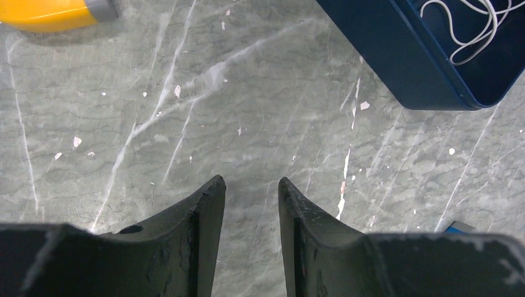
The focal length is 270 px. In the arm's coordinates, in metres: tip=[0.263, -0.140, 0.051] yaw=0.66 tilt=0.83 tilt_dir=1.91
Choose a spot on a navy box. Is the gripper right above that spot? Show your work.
Navy box: at (403, 43)
Spot straight below the gripper: (233, 167)
Gap right in the picture ~ 0.100 m
Gap up in the picture ~ 0.083 m
Picture right, in the arm's axes = (cos(yaw), sin(yaw)) = (cos(0.66), sin(0.66)) = (0.790, 0.613)
Picture up, in the arm's axes = (-sin(yaw), cos(yaw)) = (-0.613, 0.790)
Move = gap right * picture right + gap up * picture up = 0.100 * (0.790, 0.613) + 0.083 * (-0.613, 0.790) = (0.028, 0.127) m
Goal = tip + move = (0.263, -0.140) + (0.028, 0.127) = (0.291, -0.013) m
Distance to move = sqrt(0.028**2 + 0.127**2) = 0.130 m
Lined up (within 0.02 m)? 0.130 >= 0.02, so no
